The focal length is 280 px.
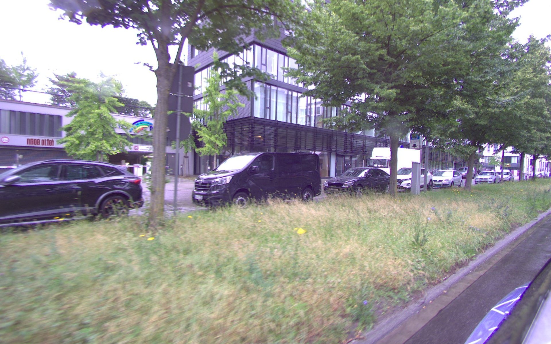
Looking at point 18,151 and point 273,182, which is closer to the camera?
point 273,182

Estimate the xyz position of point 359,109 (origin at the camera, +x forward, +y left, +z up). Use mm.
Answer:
(8623, -2657, 1727)

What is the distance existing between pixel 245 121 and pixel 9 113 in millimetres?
17800

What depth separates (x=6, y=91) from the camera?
25.0 metres

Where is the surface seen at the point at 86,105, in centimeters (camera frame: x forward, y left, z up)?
(2016, 1309, 428)

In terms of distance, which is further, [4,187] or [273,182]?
[273,182]

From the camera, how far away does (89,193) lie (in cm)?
671

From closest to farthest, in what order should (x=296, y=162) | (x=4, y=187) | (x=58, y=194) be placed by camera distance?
(x=4, y=187) → (x=58, y=194) → (x=296, y=162)

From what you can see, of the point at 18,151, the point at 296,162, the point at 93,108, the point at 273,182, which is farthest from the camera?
the point at 18,151

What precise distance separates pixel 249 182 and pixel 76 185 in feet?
14.7

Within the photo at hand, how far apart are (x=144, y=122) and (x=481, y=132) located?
89.3 ft

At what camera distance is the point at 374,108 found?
828cm

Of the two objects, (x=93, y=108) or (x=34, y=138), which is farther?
(x=34, y=138)

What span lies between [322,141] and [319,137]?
585 mm

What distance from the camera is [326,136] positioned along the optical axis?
28.2m

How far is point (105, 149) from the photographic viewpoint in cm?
1633

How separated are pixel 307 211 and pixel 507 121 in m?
19.8

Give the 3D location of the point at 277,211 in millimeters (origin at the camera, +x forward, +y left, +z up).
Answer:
(7070, -132, -1017)

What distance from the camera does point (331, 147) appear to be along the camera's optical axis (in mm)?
30077

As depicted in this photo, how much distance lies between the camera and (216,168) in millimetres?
9987

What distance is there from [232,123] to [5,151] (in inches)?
689

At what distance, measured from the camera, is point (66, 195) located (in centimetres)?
640

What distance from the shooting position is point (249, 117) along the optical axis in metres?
23.2
